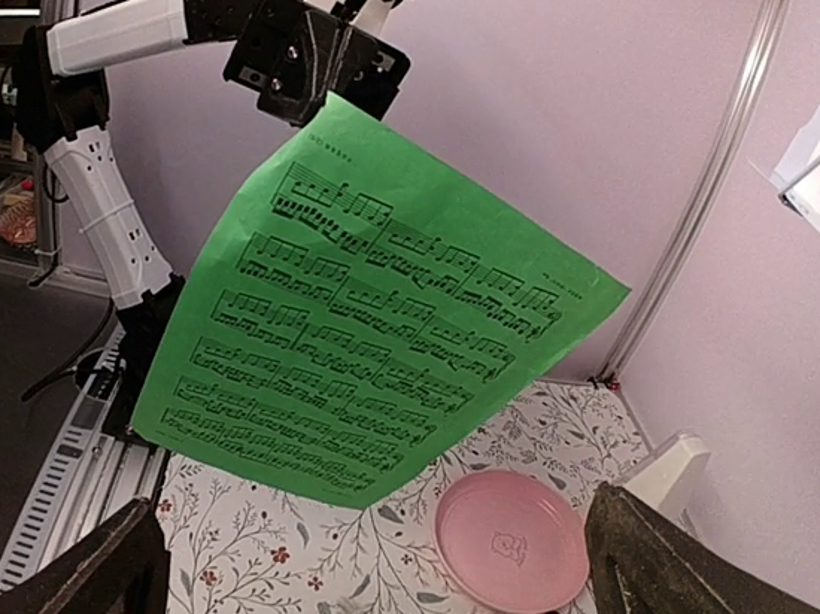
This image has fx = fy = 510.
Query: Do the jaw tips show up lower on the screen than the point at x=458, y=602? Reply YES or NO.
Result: NO
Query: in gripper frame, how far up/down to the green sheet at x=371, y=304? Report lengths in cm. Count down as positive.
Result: 2.9
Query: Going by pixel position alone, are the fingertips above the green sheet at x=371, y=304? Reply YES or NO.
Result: NO
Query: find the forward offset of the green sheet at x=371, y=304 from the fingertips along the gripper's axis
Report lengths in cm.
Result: 14.5
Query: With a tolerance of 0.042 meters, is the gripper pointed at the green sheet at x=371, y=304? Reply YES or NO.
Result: YES
